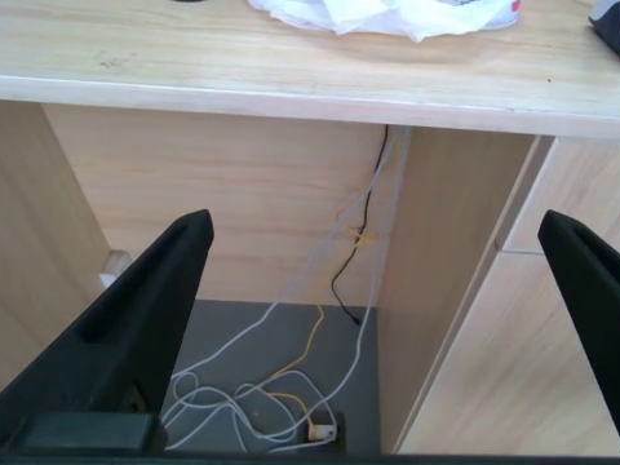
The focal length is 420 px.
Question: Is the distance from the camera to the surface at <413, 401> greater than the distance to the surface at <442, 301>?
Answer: yes

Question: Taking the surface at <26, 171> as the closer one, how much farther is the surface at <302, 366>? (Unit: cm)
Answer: 27.9

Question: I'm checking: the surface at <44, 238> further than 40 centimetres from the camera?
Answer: yes

